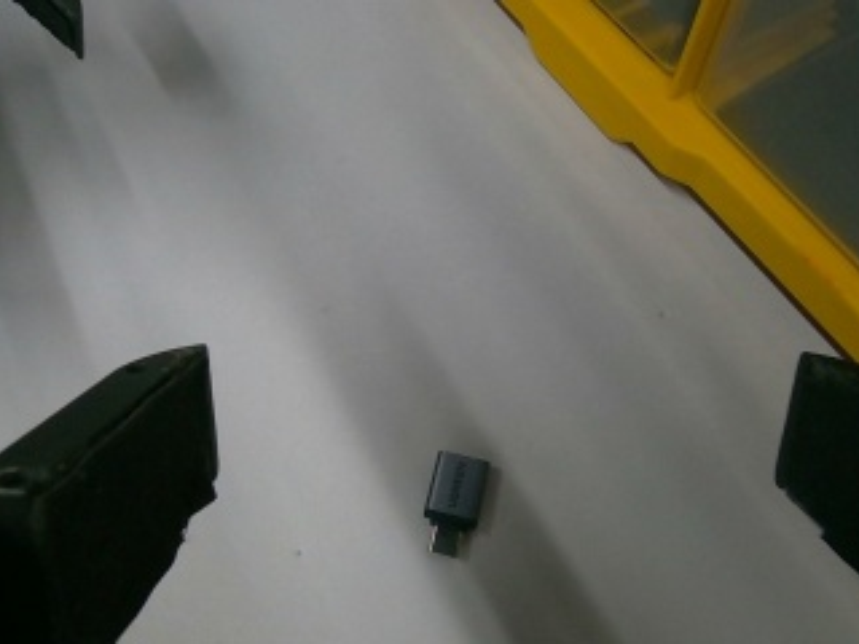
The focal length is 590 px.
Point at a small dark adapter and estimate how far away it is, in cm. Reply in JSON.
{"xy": [455, 495], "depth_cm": 15.6}
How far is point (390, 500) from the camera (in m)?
0.165
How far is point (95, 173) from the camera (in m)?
0.222
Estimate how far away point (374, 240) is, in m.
0.199
